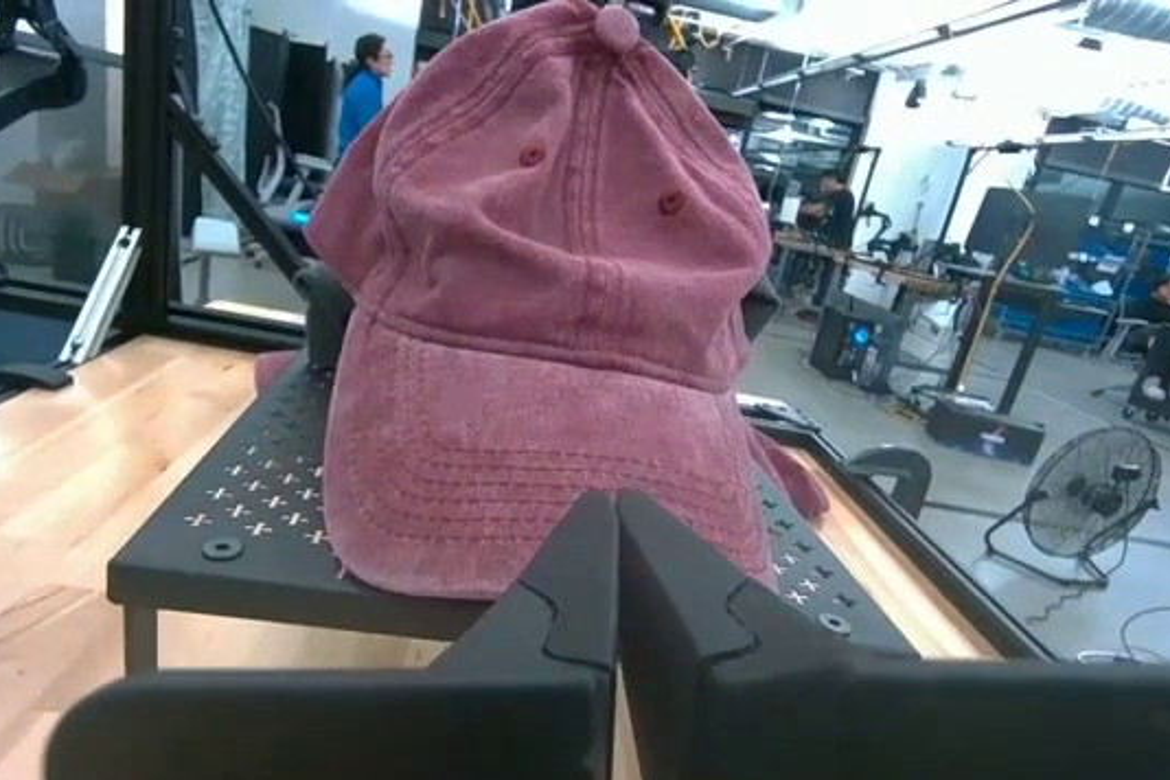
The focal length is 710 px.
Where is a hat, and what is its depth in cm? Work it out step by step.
Position in the image: (540, 233)
Edges: (358, 305), (750, 290)
Apparent size = sqrt((750 - 358)**2 + (305 - 290)**2) = 392 px
Physical size ~ 13.2 cm
Depth = focal length * physical size / apparent size = 710 * 13.2 / 392 = 23.9 cm
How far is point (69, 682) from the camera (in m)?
0.298
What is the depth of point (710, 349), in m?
0.227
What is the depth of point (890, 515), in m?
0.615
